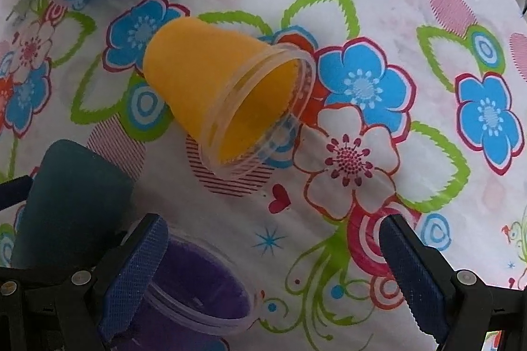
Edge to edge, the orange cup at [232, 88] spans 2.6 inches.
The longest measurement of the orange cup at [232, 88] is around 3.7 inches.
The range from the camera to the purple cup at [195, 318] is 4.3 inches.
